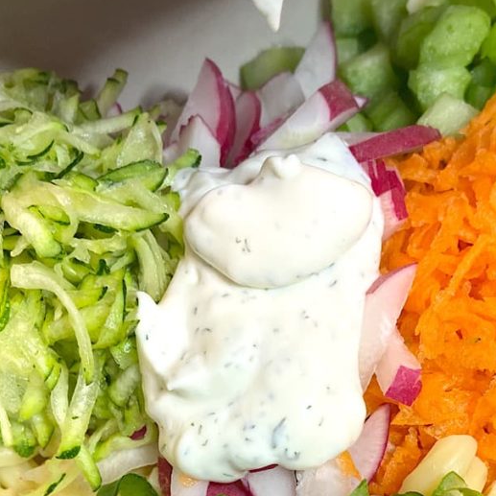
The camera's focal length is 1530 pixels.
- How wide does the hand have to open to take the diced celery @ x=455, y=37?
- 1.3 centimetres
- Where along the depth axis is the radish slice @ x=382, y=318, counting from the camera?
- 33.5 centimetres
- What is the real-world size of the diced celery @ x=455, y=37 at its longest?
- 2.0 centimetres
